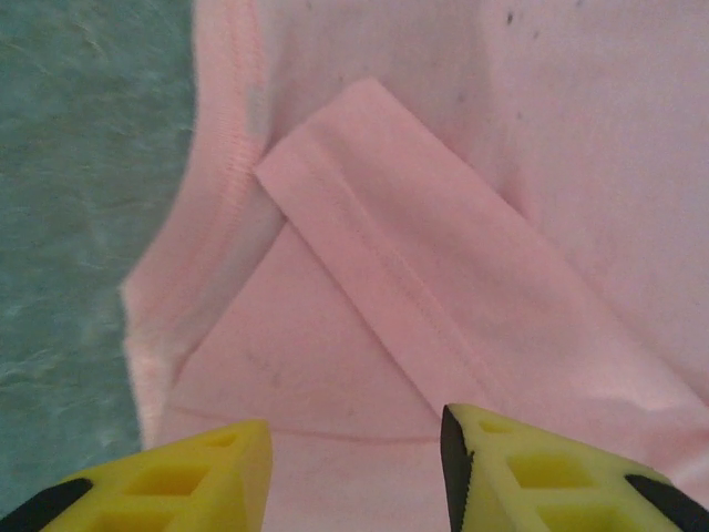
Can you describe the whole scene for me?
A pink fabric garment lies on a mottled green-grey surface, with one hemmed part folded over the rest. Two yellow gripper fingers with black parts reach in from the bottom edge of the photo.
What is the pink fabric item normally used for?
It looks like a piece of clothing, so it is normally worn on the body.
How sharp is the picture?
It is rather soft and slightly grainy, without crisp fine detail.
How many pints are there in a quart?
Two pints
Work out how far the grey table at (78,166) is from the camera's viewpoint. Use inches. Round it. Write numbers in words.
six inches
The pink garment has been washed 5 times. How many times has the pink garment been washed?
5 times
